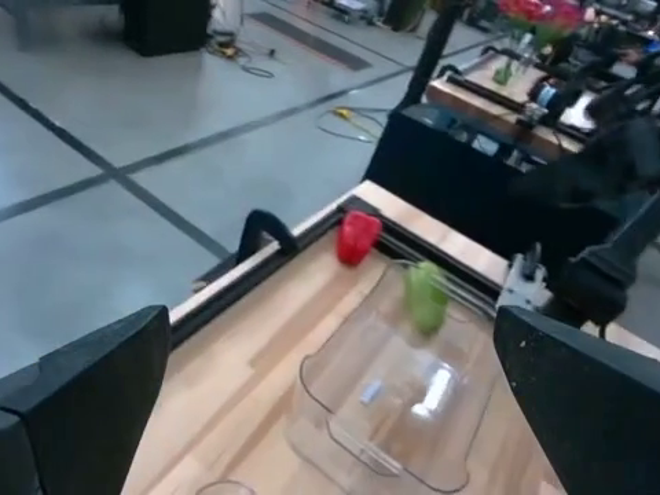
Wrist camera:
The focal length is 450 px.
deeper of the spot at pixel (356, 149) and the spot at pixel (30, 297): The spot at pixel (356, 149).
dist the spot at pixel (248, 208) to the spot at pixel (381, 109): 1.91 m.
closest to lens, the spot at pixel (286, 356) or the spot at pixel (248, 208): The spot at pixel (286, 356).
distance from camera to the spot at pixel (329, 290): 0.64 m.
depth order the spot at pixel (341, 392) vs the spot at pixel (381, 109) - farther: The spot at pixel (381, 109).
